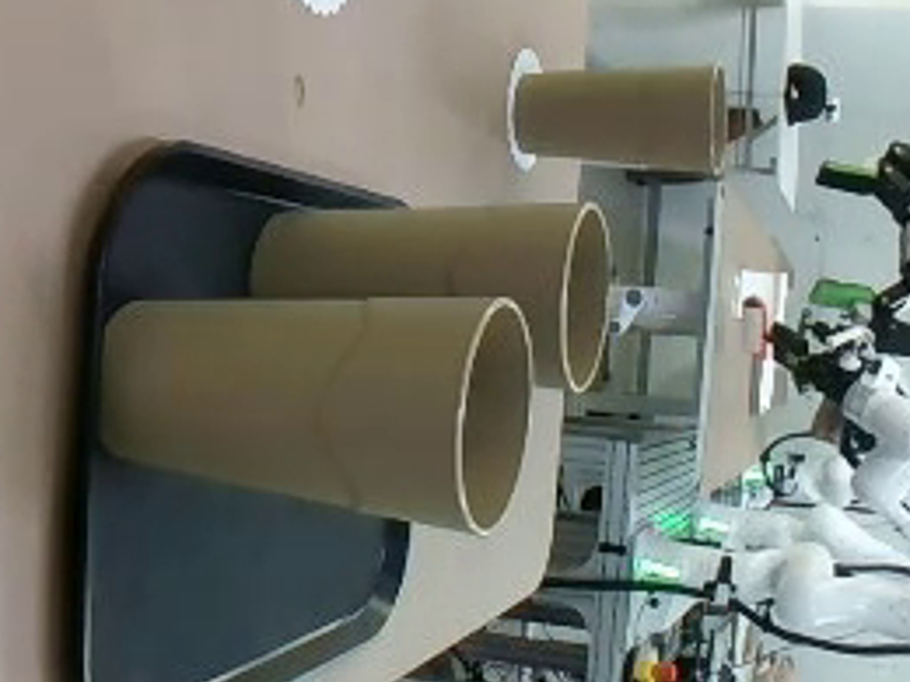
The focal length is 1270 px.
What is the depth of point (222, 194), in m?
0.569
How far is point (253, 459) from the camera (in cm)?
45.9
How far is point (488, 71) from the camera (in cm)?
90.7
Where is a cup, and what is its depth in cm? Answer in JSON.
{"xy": [386, 407], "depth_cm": 42.7}
